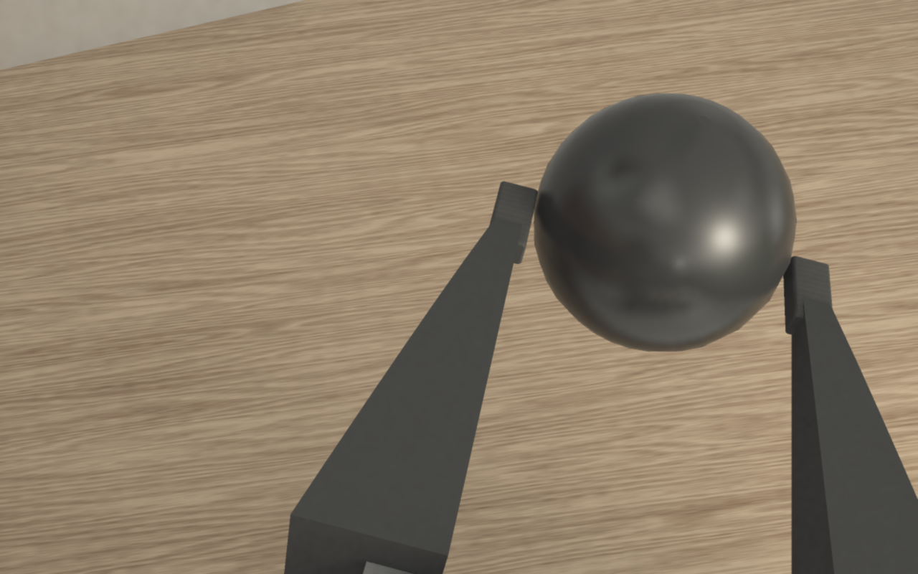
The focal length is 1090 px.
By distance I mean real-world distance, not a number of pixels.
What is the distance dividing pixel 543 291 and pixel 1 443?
38.75 inches

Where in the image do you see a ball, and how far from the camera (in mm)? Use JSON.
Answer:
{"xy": [664, 222], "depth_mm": 250}

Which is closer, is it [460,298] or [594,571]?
[460,298]

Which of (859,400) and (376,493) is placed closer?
(376,493)

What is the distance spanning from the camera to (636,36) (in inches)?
99.60

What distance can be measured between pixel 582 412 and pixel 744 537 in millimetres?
329

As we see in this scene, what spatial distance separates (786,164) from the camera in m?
2.192

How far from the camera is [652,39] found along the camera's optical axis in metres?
2.517

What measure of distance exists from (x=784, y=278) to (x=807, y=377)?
0.040 metres

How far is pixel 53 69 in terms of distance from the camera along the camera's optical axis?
8.584ft

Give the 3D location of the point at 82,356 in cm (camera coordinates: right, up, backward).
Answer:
(-68.6, -12.6, -198.2)

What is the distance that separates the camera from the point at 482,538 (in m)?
1.666

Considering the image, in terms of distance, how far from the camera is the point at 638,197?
25.2 cm

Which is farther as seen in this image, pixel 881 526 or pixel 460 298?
pixel 460 298

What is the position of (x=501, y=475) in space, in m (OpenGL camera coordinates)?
(0.068, -0.301, -1.741)

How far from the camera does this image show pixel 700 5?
8.524 ft

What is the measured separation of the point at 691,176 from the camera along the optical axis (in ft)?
0.822

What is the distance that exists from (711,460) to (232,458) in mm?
780
